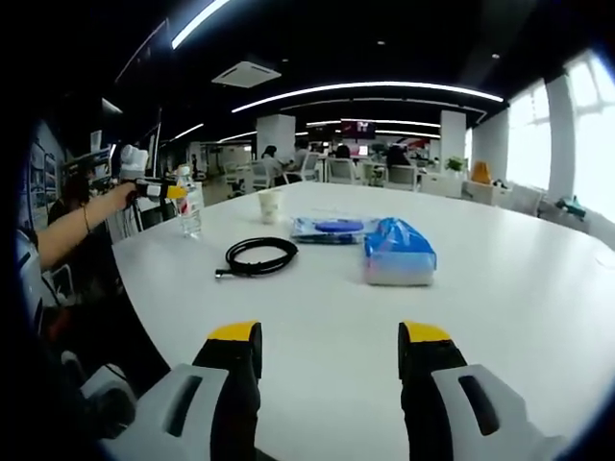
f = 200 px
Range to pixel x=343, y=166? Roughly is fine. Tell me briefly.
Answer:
About 2935 millimetres from the camera.
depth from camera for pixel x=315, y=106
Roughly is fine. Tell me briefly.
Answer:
Roughly 5031 millimetres from the viewpoint.
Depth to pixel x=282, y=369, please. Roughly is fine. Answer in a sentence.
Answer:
The camera is 156 millimetres from pixel x=282, y=369.
